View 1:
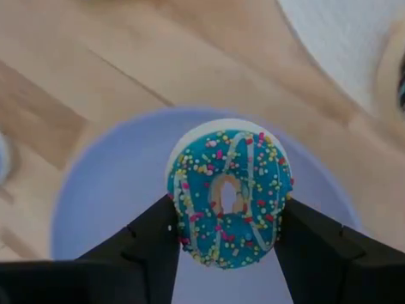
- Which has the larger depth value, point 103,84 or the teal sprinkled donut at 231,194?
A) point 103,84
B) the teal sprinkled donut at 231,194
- A
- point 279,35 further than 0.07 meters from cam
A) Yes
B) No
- A
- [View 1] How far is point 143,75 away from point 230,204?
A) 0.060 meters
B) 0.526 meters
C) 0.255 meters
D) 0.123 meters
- D
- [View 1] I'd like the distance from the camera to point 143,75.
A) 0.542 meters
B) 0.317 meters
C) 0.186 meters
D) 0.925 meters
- C
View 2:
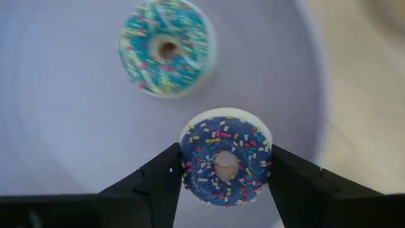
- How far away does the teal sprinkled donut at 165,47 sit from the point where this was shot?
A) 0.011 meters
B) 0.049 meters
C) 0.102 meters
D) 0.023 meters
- C
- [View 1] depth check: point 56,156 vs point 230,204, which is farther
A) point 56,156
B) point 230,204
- A
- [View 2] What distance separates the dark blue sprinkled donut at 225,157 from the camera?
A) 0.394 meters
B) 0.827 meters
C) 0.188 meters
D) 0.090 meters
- D
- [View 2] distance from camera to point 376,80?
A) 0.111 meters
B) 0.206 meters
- A
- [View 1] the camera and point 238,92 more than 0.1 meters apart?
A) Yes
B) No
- A
